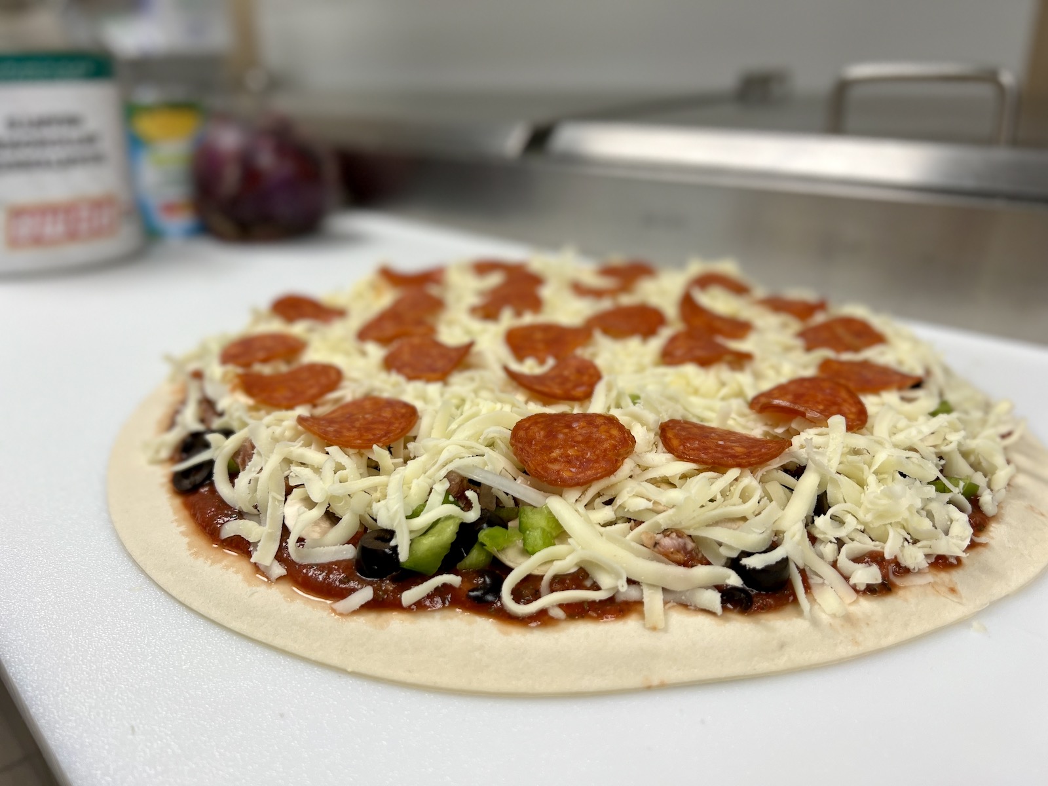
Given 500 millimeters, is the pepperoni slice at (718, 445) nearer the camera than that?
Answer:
yes
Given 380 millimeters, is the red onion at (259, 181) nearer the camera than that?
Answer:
no
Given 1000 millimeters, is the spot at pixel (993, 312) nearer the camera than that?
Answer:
yes
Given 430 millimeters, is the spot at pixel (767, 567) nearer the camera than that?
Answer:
yes
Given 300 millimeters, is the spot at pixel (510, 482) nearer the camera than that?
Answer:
no
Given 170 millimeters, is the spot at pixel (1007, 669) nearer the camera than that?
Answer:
no
